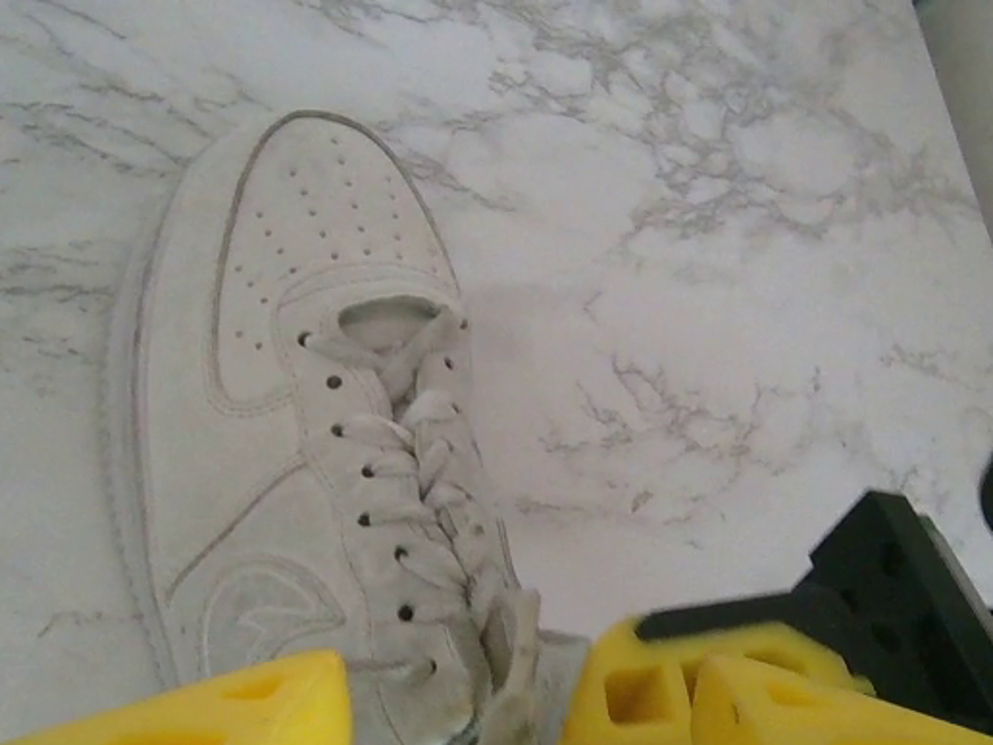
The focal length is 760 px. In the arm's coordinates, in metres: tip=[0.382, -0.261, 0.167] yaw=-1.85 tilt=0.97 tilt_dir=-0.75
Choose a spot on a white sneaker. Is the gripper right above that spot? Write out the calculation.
White sneaker: at (299, 482)
Spot straight below the gripper: (361, 693)
Error right in the picture ≈ -0.006 m
Error up in the picture ≈ 0.048 m
Picture right, in the arm's axes = (cos(yaw), sin(yaw)) = (cos(-1.85), sin(-1.85)) = (-0.276, -0.961)
Picture up, in the arm's axes = (-sin(yaw), cos(yaw)) = (0.961, -0.276)
Move = error right × picture right + error up × picture up = -0.006 × (-0.276, -0.961) + 0.048 × (0.961, -0.276) = (0.048, -0.007) m
New position = tip + move = (0.382, -0.261) + (0.048, -0.007) = (0.430, -0.268) m
Length of the move = √(0.048² + (-0.007)²) = 0.049 m
Lined up (within 0.02 m)? 0.049 ≥ 0.02, so no
